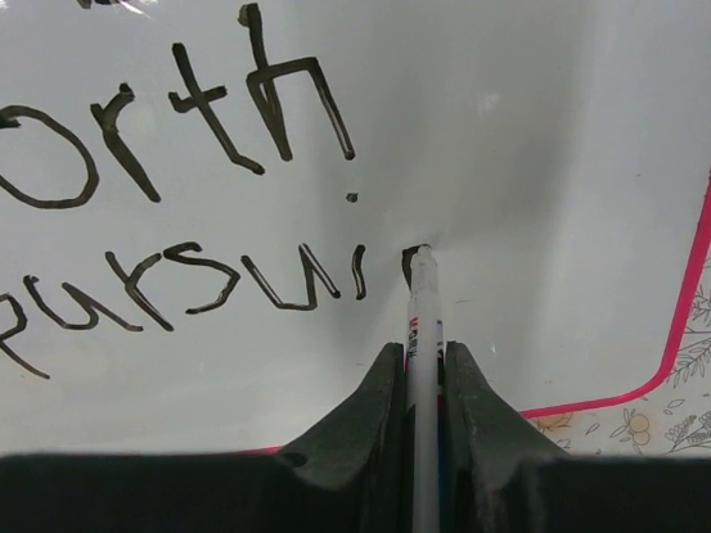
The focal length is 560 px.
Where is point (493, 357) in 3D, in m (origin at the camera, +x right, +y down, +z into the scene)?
(0.058, 0.038, 0.228)

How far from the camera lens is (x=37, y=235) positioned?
186 millimetres

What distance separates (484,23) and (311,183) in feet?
0.218

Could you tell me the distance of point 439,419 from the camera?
0.108 m

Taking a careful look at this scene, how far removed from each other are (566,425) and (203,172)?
0.710 ft

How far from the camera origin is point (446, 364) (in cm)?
12.6

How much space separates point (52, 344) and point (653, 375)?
9.79 inches

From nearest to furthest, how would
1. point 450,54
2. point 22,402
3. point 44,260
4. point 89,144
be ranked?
point 450,54
point 89,144
point 44,260
point 22,402

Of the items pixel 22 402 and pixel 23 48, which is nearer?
pixel 23 48

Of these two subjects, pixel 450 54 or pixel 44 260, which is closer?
pixel 450 54

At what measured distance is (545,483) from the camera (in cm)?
3.6

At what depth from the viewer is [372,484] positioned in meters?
0.067

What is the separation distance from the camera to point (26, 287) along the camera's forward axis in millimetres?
201

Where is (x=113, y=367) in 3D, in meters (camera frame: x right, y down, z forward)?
(-0.094, 0.040, 0.230)

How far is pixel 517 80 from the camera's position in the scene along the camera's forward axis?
0.484 feet

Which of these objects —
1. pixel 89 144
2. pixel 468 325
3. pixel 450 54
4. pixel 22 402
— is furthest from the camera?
pixel 22 402

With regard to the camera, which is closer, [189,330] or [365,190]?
[365,190]

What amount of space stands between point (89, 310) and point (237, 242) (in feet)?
0.209

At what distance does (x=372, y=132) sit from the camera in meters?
0.159

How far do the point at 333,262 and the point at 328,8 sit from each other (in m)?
0.082

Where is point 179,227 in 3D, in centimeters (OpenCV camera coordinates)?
(-5.4, -1.2, 18.4)

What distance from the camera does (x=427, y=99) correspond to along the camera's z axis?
0.152 metres

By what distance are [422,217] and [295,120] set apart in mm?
50
